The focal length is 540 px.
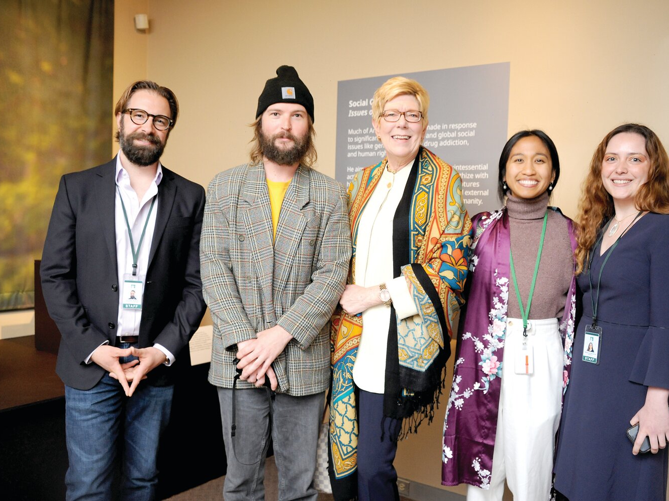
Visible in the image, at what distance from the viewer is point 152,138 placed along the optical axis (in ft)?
6.94

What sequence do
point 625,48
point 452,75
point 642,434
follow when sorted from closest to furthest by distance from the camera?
point 642,434 < point 625,48 < point 452,75

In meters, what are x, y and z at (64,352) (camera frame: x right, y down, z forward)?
(-1.03, 0.39, 2.08)

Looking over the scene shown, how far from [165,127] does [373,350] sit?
1.21 metres

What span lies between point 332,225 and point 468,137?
4.76 feet

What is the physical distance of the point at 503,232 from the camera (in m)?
2.20

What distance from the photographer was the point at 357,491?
7.01ft

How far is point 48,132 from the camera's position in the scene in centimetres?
392

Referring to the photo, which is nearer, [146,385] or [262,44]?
[146,385]

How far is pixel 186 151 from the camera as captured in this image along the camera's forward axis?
460 cm

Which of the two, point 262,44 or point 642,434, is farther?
point 262,44

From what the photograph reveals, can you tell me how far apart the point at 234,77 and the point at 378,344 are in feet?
9.68

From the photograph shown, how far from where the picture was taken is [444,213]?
205cm

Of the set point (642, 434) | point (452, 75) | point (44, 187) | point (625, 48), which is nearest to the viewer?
point (642, 434)

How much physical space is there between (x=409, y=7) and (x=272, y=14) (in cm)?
118

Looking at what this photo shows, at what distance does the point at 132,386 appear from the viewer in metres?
2.02

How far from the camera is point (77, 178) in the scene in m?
2.08

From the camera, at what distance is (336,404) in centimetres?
211

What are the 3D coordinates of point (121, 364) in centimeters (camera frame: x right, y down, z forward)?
(-79, 43, 203)

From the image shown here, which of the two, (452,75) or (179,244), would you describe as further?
(452,75)

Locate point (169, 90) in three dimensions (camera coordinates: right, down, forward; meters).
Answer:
(-0.66, -0.64, 2.18)

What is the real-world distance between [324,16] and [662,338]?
296 cm

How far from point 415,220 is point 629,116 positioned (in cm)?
144
